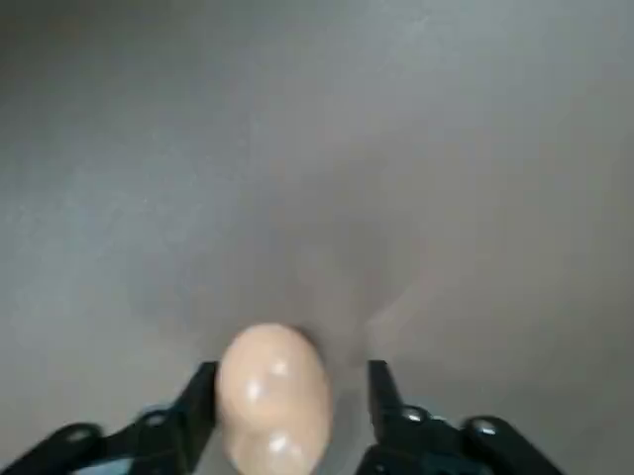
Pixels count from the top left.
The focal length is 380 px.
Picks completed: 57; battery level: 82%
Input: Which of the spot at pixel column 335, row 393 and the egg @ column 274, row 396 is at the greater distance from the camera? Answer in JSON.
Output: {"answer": "spot at pixel column 335, row 393"}
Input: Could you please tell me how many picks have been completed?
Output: 57 picks have been completed.
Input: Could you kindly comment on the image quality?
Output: The image is rather soft and dim, with little fine detail on the grey surface.
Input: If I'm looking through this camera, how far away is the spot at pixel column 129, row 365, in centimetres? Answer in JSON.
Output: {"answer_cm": 16.3}
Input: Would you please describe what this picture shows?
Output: A smooth, shiny, peach-coloured egg-shaped object sits between two black gripper fingers at the bottom of the view, against a plain grey surface.
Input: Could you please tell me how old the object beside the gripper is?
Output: Sorry, the photo can't show that.
